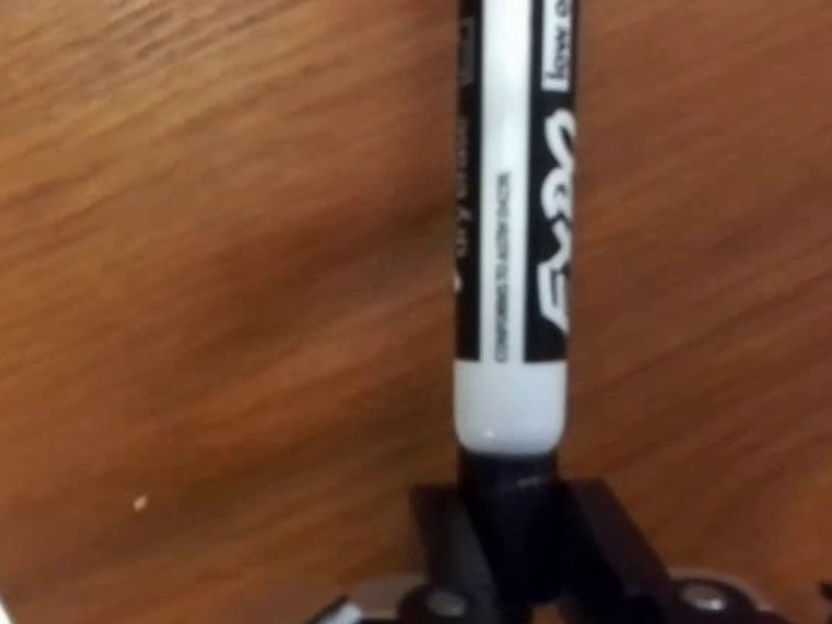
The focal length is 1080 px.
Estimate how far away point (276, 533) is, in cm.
22.0
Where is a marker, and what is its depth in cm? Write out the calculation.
Location: (505, 270)
Opposite edges: (457, 177), (573, 178)
Size in pixels = √((573 - 457)² + (178 - 177)²) = 116 px
Physical size ≈ 1.6 cm
Distance from the camera = focal length × physical size / size in pixels = 1080 × 1.6 / 116 = 14.9 cm
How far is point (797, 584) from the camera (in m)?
0.217
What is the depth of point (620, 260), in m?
0.204
